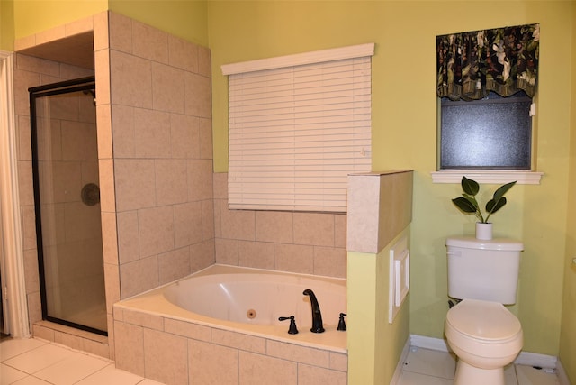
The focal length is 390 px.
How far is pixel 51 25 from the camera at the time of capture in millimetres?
2646

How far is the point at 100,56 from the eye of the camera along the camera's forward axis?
2.44 metres

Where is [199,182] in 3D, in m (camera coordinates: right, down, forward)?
(-0.72, -0.08, 3.17)

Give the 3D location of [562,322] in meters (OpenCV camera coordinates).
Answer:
(1.66, 0.78, 2.36)

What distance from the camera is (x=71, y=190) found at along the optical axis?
9.96 feet

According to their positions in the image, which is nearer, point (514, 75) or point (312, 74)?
point (514, 75)

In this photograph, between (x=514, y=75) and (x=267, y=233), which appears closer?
(x=514, y=75)

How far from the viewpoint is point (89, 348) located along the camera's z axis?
270 cm

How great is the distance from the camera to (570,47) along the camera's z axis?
2.26 metres

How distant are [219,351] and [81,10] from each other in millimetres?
2276

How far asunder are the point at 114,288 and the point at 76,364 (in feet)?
1.84

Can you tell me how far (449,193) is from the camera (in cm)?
258

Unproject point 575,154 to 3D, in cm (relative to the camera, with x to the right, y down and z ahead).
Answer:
(161, -21, 220)

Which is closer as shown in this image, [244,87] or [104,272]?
[104,272]

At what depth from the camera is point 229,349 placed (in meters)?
2.13

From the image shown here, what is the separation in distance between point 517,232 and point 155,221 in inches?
94.0

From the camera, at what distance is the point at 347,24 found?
9.10 ft

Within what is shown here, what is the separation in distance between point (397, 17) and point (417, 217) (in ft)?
4.45

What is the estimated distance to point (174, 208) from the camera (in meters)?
2.92

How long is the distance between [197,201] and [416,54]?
6.39ft

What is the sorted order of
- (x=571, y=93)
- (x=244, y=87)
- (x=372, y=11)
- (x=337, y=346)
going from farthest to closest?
(x=244, y=87) > (x=372, y=11) > (x=571, y=93) > (x=337, y=346)

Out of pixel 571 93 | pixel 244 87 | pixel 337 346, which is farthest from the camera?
pixel 244 87

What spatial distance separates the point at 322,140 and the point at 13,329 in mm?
2700
